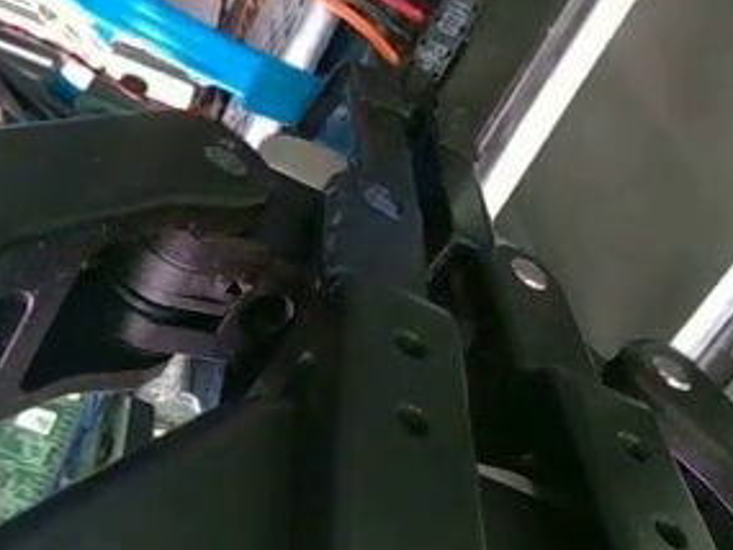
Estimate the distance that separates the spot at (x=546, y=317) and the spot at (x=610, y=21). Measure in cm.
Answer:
around 5.9 centimetres
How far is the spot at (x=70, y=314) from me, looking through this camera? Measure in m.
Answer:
around 0.104 metres
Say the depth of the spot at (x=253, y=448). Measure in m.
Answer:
around 0.082 metres
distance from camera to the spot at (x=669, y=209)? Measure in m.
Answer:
around 0.226 metres
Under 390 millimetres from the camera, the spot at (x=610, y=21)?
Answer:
yes
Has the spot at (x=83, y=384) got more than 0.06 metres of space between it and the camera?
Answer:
yes
